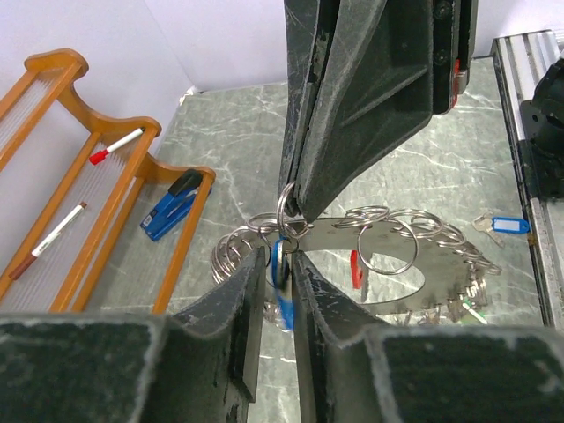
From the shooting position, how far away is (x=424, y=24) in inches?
5.08

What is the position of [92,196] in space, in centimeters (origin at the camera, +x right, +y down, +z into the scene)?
(-30.3, -2.9, 54.9)

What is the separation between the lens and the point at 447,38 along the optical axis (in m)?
0.13

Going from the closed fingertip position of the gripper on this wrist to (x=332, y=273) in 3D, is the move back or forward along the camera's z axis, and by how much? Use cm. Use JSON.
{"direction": "back", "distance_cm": 3.6}

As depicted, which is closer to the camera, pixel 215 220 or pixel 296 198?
pixel 296 198

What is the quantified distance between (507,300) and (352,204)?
0.831 ft

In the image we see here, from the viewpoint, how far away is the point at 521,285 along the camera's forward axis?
17.25 inches

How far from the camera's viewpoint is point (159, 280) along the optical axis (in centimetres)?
60.6

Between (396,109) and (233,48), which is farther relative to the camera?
(233,48)

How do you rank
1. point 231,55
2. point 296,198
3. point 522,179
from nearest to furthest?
1. point 296,198
2. point 522,179
3. point 231,55

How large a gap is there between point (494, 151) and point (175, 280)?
0.57 metres

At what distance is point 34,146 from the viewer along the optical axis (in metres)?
0.55

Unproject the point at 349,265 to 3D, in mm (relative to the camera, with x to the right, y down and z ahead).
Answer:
(102, 78, 518)

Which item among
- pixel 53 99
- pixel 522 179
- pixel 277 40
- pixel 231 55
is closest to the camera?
pixel 53 99

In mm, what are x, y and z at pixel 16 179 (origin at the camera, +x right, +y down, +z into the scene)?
(-406, -53, 522)

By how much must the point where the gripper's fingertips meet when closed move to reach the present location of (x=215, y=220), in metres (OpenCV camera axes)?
(-0.124, -0.006, 0.495)

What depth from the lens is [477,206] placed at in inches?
20.13

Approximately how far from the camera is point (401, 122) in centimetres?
15.2

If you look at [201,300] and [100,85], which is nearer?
[201,300]

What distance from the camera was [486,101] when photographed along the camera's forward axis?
611 millimetres

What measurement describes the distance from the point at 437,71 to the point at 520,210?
44.8cm

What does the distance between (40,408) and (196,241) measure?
0.61 meters

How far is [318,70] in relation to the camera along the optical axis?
0.12 m

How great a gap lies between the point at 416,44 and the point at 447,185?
0.46 m

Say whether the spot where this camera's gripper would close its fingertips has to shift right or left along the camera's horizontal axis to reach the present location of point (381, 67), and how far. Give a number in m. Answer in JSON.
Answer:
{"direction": "right", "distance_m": 0.039}

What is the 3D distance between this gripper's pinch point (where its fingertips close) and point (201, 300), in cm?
6.2

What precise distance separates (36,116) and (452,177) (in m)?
0.60
